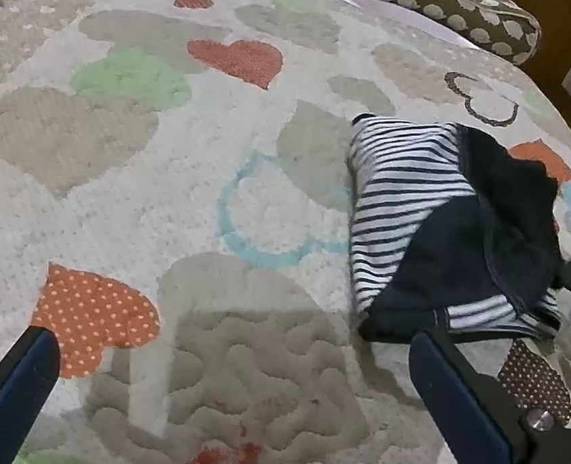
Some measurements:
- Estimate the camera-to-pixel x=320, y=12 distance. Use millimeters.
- 486 millimetres
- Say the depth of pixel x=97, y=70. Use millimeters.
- 290 millimetres
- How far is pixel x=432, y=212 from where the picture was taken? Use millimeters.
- 216 millimetres
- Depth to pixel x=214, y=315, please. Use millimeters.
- 192 millimetres
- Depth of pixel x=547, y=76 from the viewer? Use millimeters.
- 2485 millimetres
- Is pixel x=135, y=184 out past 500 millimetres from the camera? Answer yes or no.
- no
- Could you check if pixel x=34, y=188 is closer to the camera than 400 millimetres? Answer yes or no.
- yes
